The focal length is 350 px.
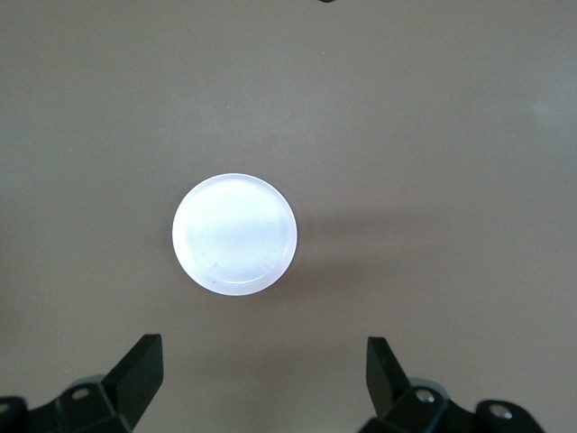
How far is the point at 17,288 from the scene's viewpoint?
1.748ft

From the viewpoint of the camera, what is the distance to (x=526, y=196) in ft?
1.801

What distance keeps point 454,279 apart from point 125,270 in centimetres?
52.1

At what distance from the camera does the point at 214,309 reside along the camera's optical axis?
0.551 metres

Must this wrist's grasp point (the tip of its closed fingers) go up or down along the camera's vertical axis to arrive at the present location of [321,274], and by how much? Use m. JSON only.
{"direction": "down", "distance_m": 0.030}

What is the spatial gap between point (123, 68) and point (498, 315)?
2.295 feet

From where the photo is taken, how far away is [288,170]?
0.529 meters

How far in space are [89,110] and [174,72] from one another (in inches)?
5.36

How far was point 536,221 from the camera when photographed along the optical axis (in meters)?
0.555

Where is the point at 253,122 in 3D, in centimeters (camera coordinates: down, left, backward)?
(-14.2, 5.5, -51.8)

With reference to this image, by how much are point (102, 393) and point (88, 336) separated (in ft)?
1.721

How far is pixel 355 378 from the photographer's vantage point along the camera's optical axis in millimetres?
574

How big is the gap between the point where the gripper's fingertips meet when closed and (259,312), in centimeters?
40.3

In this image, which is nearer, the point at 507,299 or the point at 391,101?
the point at 391,101

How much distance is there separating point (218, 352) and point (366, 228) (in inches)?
12.11

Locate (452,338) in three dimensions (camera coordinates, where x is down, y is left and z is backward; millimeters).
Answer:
(199, -266, -572)

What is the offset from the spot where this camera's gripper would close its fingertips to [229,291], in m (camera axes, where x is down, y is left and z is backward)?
(0.054, 0.083, -0.373)

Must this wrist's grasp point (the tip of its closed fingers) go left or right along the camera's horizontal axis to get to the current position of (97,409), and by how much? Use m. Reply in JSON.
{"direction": "left", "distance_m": 0.045}

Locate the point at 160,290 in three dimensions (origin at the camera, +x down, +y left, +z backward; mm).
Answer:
(113, 203, -543)

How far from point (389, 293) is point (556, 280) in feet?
0.919

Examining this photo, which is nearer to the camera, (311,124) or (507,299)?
(311,124)

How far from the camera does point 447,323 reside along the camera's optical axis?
1.865 ft

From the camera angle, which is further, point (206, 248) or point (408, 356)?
point (408, 356)

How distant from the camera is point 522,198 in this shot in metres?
0.549

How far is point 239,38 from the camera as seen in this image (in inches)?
19.80
